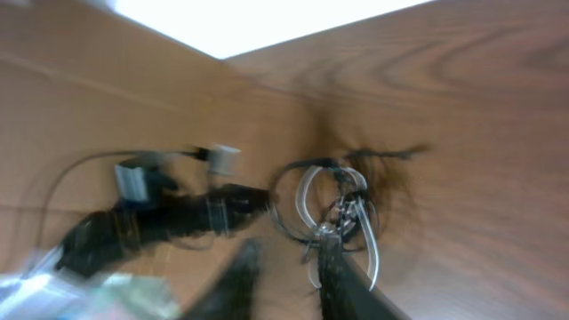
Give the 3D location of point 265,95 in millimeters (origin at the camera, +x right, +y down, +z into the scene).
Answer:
(-42, -160, 731)

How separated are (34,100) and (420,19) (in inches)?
37.32

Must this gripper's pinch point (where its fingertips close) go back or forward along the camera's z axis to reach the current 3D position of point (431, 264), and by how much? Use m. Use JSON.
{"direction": "forward", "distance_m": 0.248}

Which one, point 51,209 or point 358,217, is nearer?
point 358,217

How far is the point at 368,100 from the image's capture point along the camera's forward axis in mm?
469

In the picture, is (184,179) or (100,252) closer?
(100,252)

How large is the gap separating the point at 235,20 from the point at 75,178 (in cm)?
67.0

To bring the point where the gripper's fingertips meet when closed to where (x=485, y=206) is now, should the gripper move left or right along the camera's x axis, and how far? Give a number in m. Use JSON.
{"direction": "right", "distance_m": 0.223}

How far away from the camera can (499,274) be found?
291 mm

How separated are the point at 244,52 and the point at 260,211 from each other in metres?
0.587

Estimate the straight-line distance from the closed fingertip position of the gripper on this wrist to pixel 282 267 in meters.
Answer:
0.487

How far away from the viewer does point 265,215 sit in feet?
2.054

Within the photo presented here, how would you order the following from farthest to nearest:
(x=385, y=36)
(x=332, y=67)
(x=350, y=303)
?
(x=332, y=67) → (x=385, y=36) → (x=350, y=303)

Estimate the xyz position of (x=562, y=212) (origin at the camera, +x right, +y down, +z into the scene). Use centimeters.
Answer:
(26.0, 5.0, 26.5)

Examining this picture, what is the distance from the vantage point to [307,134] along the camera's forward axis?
1.881 ft

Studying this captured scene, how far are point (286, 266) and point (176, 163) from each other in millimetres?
638

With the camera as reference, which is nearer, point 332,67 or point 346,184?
point 346,184

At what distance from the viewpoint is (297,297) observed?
0.503 m

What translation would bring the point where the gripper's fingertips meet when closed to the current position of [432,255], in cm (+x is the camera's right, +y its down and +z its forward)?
(18.2, 8.2, 25.0)

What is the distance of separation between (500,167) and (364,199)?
17.8 centimetres

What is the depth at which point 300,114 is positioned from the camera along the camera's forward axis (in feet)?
1.983

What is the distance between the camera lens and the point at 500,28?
1.107 ft

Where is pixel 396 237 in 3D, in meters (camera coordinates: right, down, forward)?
(0.153, 0.106, 0.385)

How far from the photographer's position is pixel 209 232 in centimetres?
41.2

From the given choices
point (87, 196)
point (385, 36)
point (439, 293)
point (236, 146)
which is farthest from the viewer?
point (87, 196)

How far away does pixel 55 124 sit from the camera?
0.812 metres

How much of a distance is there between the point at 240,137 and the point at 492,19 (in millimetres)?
587
